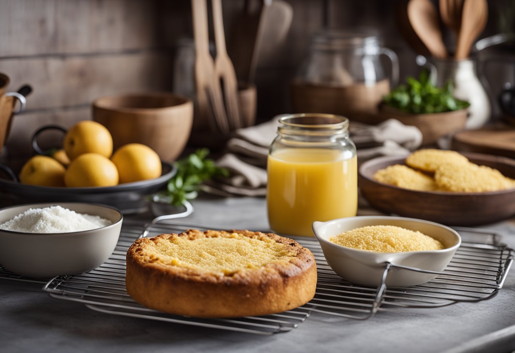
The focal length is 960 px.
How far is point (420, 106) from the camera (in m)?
1.344
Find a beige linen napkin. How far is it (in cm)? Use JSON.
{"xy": [264, 133], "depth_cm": 123.9}
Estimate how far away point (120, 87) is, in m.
1.338
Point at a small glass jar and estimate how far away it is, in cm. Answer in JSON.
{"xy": [311, 172], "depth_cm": 96.0}
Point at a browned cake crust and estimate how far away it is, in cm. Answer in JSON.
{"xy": [221, 287], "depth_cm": 76.0}
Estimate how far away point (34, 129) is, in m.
1.248
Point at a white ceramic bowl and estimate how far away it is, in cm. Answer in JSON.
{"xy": [376, 261], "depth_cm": 81.2}
